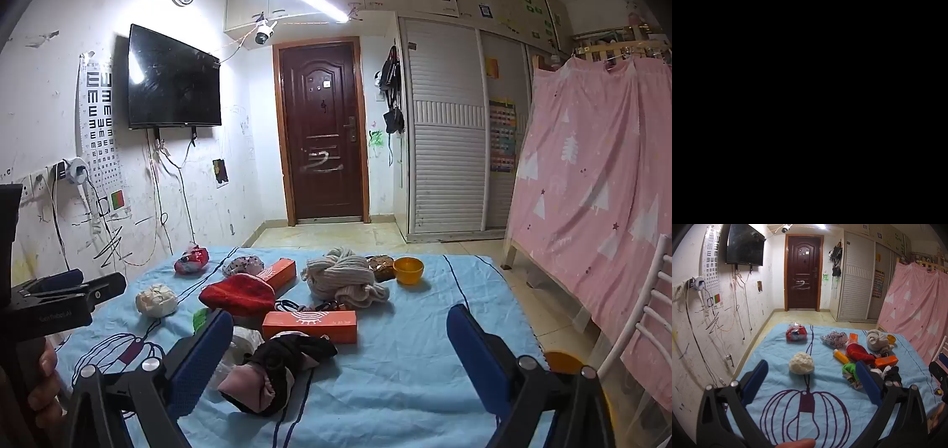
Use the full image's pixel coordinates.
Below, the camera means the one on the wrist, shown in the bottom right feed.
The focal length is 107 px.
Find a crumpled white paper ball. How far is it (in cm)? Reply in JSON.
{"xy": [801, 365], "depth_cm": 18.8}
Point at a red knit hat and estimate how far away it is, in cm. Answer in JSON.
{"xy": [859, 353], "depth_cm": 20.2}
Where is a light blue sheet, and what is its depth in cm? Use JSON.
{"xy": [827, 396], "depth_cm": 16.6}
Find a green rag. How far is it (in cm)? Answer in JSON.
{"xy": [849, 369], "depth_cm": 19.3}
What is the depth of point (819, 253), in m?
2.014
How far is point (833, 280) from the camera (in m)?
2.169
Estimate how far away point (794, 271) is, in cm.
223.8
